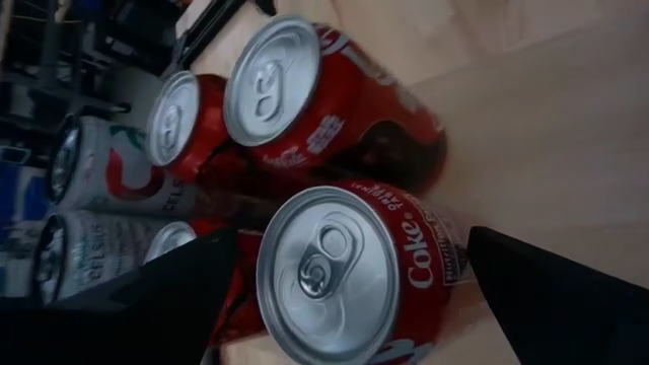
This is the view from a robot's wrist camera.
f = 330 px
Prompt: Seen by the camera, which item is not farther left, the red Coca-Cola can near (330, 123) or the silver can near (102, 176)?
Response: the red Coca-Cola can

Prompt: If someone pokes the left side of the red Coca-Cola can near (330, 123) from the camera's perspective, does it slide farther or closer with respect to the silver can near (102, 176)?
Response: farther

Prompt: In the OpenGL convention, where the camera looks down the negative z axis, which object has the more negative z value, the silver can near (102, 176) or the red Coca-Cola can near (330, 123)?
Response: the silver can

